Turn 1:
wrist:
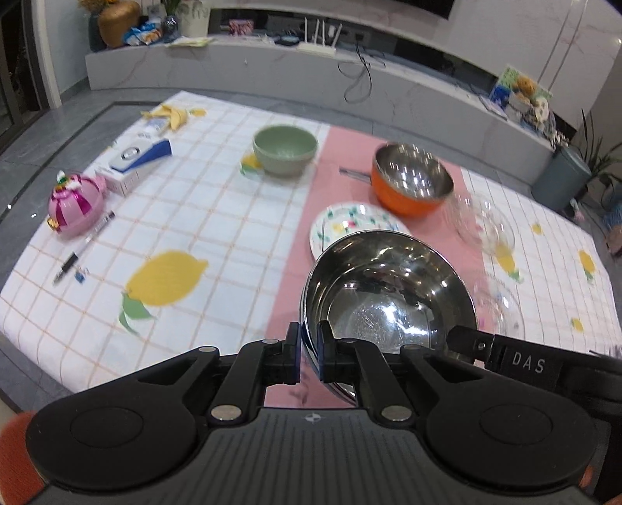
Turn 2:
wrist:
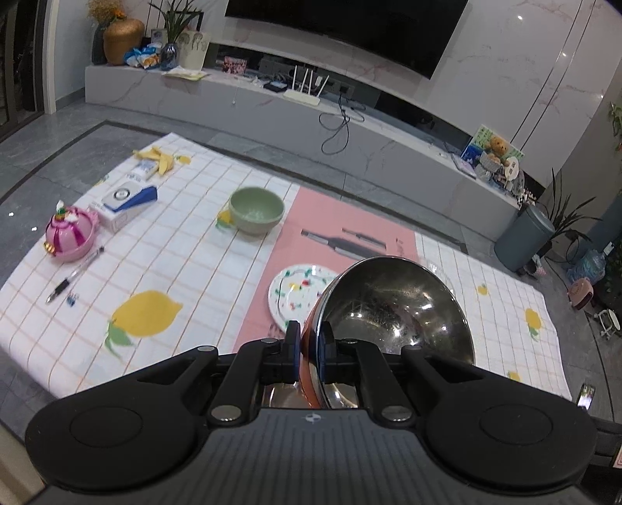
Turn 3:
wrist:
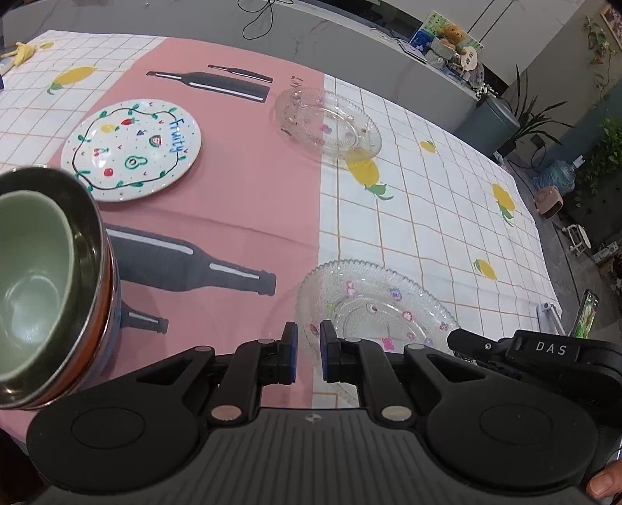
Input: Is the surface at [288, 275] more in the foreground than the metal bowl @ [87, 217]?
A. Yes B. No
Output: B. No
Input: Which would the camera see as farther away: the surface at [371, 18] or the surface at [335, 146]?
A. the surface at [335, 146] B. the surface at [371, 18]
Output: B. the surface at [371, 18]
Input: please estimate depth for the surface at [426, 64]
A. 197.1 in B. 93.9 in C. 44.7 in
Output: C. 44.7 in
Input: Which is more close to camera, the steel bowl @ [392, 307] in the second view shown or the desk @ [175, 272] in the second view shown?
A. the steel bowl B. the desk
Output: A. the steel bowl
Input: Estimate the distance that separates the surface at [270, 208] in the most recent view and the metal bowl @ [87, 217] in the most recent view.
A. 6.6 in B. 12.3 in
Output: A. 6.6 in
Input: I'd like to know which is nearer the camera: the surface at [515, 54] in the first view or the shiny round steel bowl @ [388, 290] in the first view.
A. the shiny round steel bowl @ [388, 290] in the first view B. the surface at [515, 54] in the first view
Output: A. the shiny round steel bowl @ [388, 290] in the first view
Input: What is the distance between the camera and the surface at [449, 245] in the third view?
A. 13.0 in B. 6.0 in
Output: A. 13.0 in
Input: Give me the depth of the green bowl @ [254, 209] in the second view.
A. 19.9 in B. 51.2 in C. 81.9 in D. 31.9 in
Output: A. 19.9 in
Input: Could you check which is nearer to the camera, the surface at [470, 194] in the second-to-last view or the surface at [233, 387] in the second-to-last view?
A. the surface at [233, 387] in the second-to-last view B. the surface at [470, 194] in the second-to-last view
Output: A. the surface at [233, 387] in the second-to-last view
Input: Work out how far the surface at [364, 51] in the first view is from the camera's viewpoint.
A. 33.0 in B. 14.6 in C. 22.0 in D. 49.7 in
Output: D. 49.7 in
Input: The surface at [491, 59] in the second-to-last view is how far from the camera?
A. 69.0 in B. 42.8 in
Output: B. 42.8 in
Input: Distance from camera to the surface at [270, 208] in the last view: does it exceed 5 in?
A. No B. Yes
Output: B. Yes
